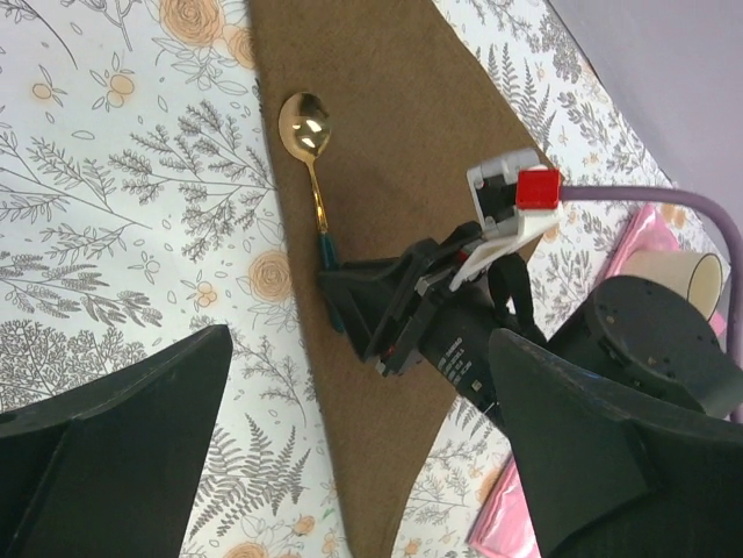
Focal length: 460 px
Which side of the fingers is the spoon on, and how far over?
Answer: Left 4 cm.
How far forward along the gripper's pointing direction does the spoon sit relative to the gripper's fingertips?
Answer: 22 cm.
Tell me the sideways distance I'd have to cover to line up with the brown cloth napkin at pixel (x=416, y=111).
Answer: Right 5 cm.
